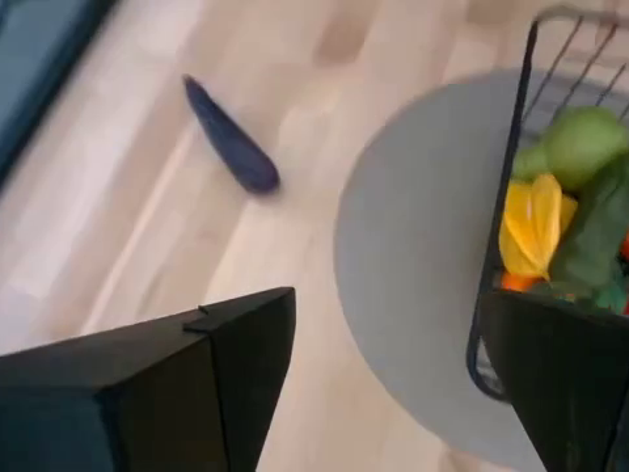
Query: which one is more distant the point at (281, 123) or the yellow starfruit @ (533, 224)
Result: The point at (281, 123).
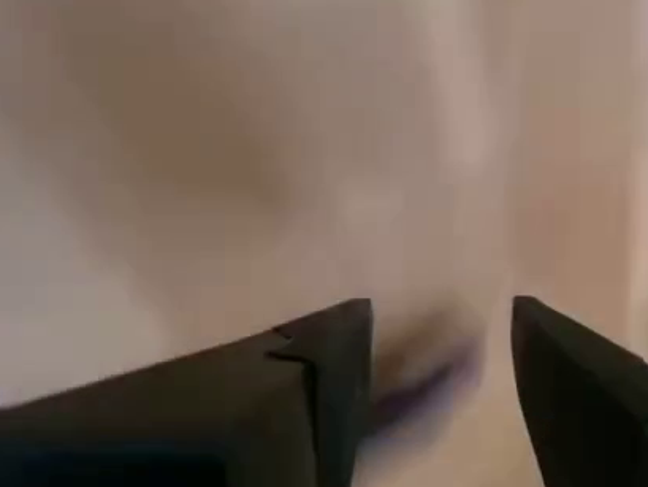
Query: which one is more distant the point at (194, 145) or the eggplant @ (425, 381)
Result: The eggplant @ (425, 381).
